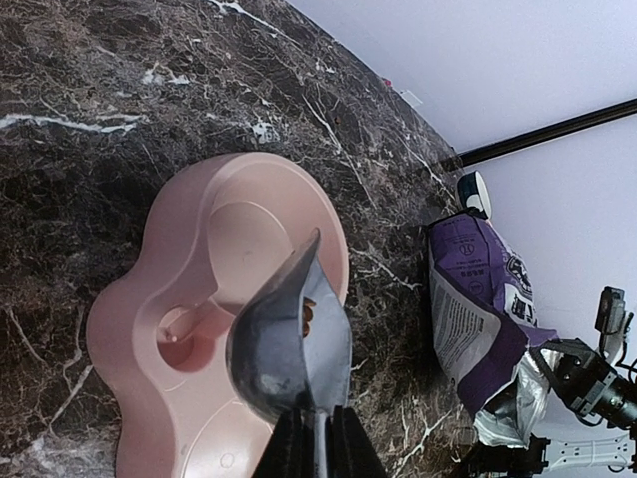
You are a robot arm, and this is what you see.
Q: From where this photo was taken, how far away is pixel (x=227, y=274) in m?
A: About 0.235 meters.
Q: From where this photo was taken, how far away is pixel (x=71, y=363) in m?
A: About 0.148 meters.
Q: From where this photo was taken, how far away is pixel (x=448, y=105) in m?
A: About 0.706 meters.
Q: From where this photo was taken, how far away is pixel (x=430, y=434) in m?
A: About 0.432 meters.
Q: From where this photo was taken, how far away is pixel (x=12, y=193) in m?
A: About 0.139 meters.
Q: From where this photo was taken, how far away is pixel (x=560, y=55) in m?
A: About 0.513 meters.
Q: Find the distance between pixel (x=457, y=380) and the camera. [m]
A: About 0.343 meters.
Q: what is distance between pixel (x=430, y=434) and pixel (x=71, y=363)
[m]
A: About 0.469 meters.
